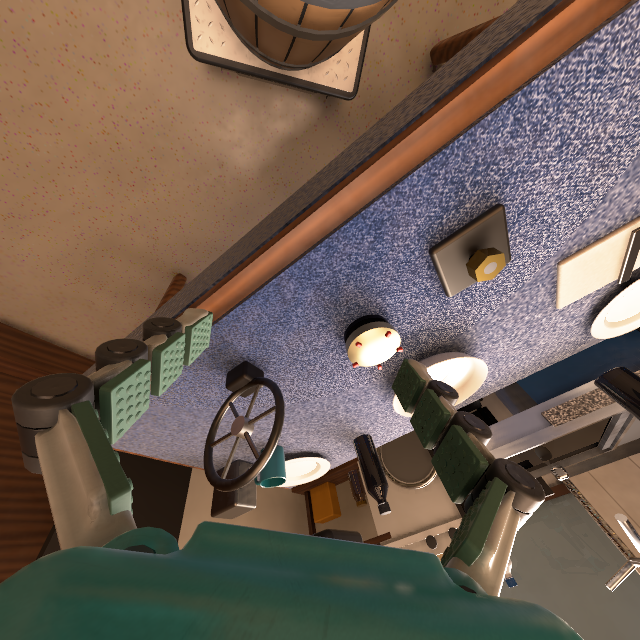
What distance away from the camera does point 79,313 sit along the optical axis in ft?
3.895

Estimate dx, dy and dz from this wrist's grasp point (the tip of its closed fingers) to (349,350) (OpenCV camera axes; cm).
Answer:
(6.6, 4.2, 34.0)

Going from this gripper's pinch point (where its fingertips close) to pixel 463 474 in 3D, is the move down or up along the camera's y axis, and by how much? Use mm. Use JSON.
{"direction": "down", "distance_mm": 37}

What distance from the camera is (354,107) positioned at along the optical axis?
0.890 m

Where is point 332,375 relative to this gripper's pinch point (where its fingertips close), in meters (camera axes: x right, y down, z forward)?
(0.038, 0.120, 0.464)

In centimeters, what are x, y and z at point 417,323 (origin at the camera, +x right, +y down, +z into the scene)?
(21.9, 0.8, 54.9)

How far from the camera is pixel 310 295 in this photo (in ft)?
1.469

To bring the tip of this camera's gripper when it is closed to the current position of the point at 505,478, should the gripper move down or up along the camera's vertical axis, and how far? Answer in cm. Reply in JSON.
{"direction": "down", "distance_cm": 3.2}

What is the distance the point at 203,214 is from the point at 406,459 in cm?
182.8

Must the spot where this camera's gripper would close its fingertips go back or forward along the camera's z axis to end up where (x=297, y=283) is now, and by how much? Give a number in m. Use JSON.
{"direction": "forward", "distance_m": 0.279}

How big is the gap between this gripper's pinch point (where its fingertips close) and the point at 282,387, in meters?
0.487

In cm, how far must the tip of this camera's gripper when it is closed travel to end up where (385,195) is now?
31.2

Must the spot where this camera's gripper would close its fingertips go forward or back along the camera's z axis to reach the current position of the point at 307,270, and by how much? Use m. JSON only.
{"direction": "forward", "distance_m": 0.266}

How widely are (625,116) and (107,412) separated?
0.662m

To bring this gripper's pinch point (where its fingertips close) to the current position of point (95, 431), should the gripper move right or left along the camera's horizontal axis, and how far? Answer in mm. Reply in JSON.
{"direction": "left", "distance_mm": 47}

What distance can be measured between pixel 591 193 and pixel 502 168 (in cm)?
20.3

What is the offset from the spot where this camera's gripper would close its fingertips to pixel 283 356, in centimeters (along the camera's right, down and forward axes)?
(-7.3, 6.1, 38.8)

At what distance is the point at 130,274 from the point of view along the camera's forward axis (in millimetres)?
1116

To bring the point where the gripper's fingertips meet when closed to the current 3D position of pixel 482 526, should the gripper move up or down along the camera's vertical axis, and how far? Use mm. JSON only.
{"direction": "down", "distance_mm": 34}

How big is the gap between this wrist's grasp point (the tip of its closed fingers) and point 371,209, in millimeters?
302
